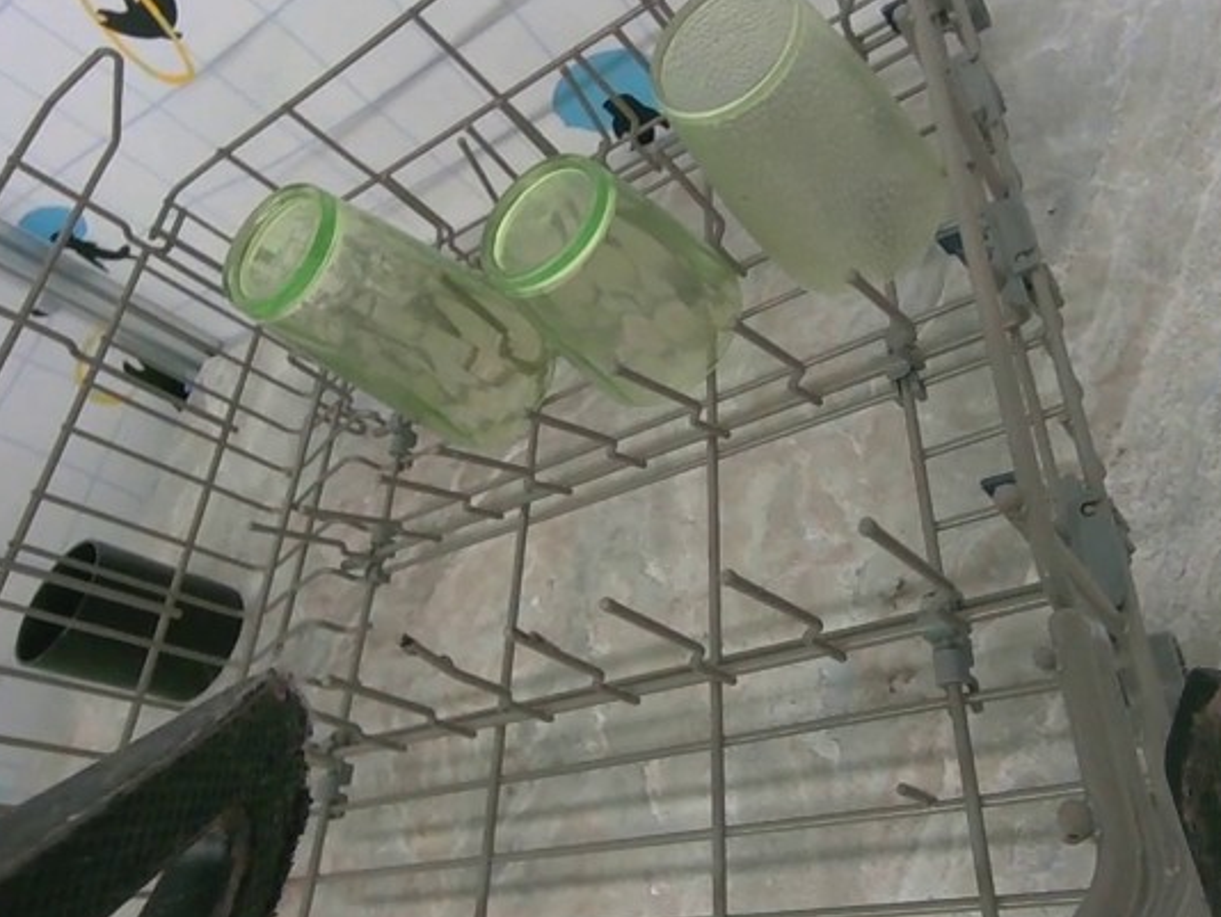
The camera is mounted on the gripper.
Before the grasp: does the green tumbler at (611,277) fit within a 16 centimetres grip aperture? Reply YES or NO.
YES
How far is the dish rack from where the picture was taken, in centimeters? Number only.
35.5
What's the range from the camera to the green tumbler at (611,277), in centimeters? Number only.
34.9
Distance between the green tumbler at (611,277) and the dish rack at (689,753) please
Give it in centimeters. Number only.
19.1
